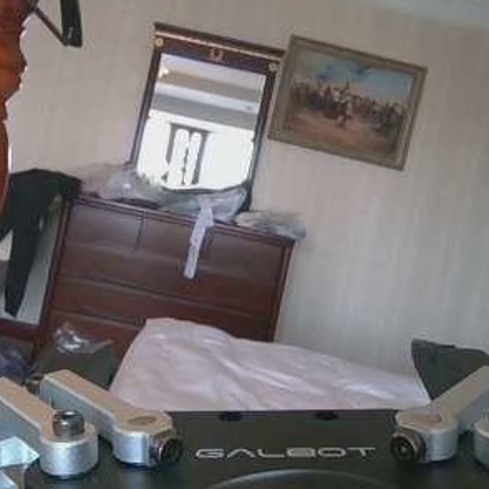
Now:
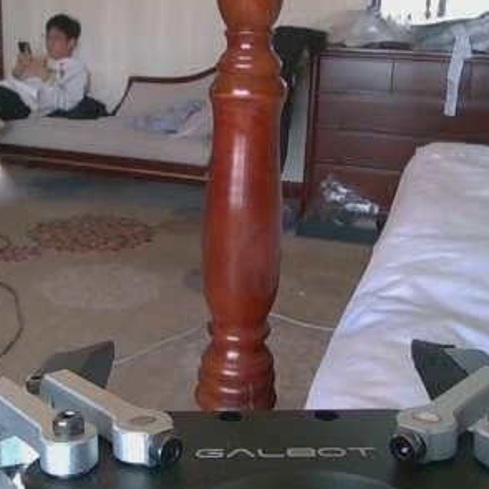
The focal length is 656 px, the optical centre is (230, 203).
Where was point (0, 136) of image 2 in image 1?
out of view
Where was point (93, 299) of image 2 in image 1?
out of view
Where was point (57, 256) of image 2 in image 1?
out of view
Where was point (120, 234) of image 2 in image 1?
out of view
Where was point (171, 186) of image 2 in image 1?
out of view
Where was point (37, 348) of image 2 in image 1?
out of view
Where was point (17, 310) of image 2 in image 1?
out of view
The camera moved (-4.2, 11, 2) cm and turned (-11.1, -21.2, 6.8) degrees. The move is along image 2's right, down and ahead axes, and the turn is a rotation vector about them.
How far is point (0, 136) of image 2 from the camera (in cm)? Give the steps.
In image 1: out of view, so can't triangulate
Estimated depth ≈ 351.4 cm
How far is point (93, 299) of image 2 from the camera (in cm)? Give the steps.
In image 1: out of view, so can't triangulate
Estimated depth ≈ 224.3 cm
